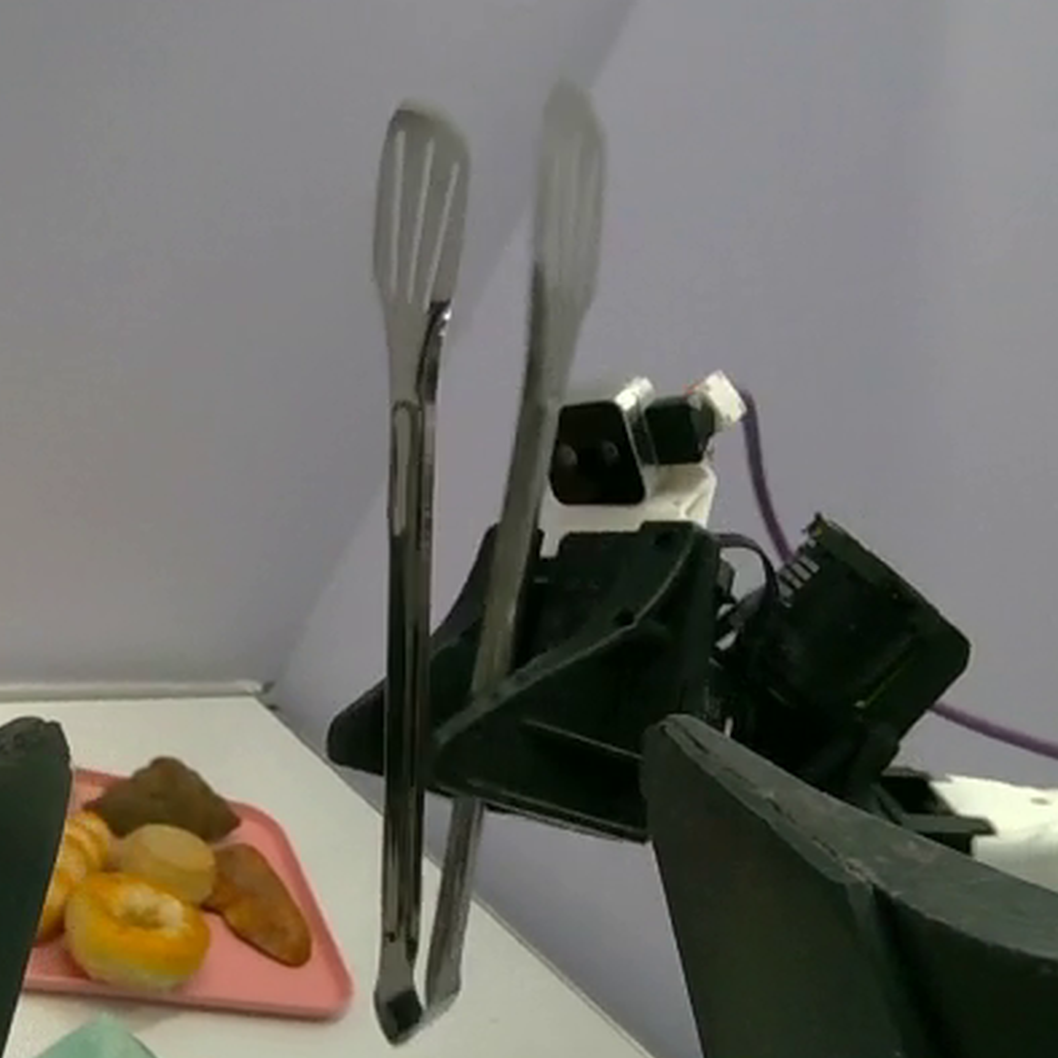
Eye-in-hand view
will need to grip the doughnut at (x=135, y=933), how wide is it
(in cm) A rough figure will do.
Just about 8 centimetres.
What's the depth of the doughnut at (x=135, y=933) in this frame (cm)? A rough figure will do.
About 59 centimetres.
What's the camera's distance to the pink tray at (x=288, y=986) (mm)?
About 685 millimetres from the camera.
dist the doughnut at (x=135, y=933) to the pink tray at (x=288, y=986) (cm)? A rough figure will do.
About 14 centimetres, straight-line.
